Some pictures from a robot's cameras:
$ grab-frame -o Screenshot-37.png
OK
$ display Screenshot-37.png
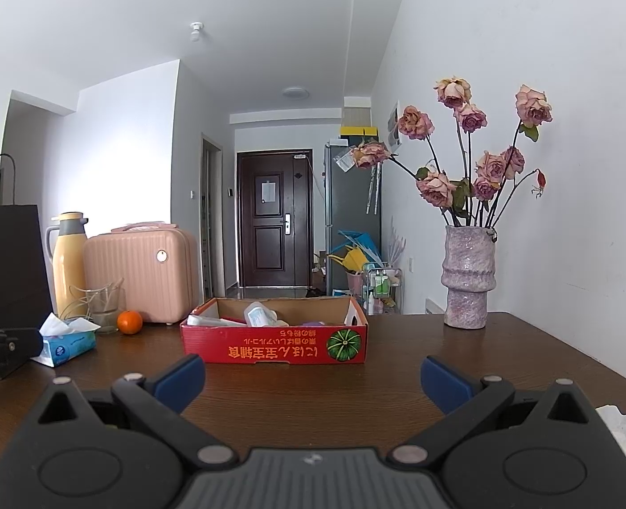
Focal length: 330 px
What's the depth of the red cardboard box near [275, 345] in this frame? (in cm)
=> 54.9
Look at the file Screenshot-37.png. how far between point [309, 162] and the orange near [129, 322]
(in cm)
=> 460.1
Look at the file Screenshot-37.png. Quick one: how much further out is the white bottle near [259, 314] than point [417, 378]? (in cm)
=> 11.9
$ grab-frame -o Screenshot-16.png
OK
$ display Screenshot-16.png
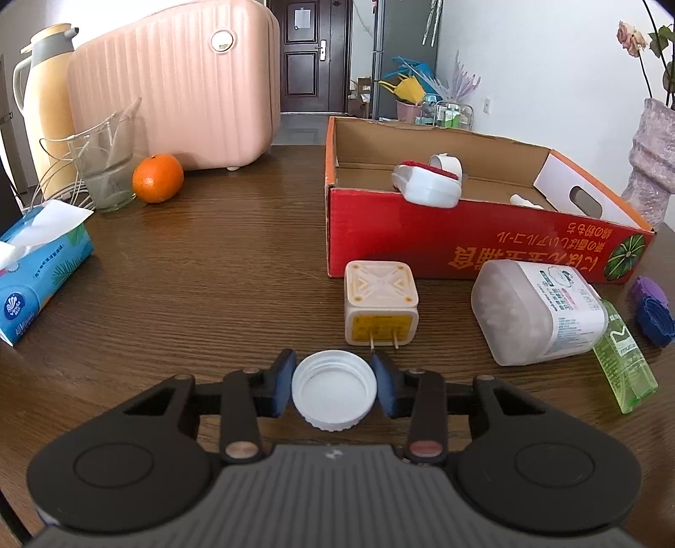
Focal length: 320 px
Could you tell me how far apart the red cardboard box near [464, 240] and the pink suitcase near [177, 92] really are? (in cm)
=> 35.7
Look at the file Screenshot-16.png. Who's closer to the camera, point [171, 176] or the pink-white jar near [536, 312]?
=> pink-white jar near [536, 312]
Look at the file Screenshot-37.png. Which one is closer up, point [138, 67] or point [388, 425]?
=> point [388, 425]
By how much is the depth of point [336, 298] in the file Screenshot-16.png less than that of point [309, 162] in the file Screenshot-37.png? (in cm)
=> 477.3
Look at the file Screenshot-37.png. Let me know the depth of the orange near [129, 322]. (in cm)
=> 67.9
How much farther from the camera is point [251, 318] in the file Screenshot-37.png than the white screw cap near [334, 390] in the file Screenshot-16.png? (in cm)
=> 47.3
